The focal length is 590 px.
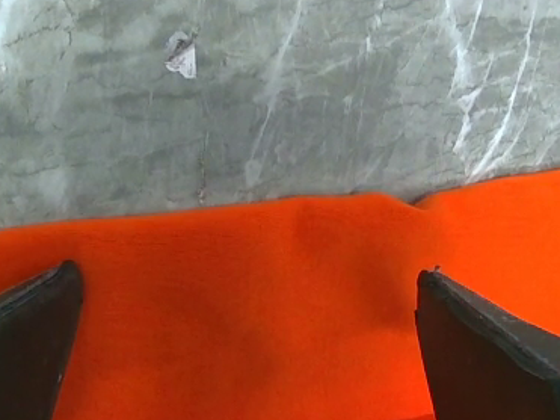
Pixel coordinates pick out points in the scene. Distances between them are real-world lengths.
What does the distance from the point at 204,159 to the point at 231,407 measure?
0.232 feet

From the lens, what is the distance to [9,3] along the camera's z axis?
138 mm

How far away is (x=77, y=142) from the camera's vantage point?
14.9cm

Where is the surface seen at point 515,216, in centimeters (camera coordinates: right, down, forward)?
(8.1, 0.2, 20.5)

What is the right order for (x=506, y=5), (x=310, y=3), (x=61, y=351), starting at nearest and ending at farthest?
(x=61, y=351) < (x=310, y=3) < (x=506, y=5)

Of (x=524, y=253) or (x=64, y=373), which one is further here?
(x=524, y=253)

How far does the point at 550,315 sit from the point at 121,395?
0.493 feet

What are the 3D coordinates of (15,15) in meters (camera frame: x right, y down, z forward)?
(-0.063, -0.046, 0.139)

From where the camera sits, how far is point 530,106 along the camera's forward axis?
20.8cm

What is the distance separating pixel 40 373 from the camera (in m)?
0.125

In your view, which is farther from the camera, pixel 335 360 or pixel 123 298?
pixel 335 360

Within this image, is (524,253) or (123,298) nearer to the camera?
(123,298)

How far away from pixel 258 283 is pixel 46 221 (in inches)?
2.34

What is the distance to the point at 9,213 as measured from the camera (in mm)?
145

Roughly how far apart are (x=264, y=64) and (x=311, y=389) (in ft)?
0.315

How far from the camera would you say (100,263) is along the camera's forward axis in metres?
0.152

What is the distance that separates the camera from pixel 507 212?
20.4cm

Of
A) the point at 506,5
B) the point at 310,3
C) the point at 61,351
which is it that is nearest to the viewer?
the point at 61,351

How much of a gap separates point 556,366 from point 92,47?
0.407 ft

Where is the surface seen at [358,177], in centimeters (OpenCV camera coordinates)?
(2.4, -1.0, 18.4)

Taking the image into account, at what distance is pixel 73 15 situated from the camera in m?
0.144

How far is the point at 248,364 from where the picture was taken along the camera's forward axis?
16.8 centimetres

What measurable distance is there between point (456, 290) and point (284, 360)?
2.52 inches
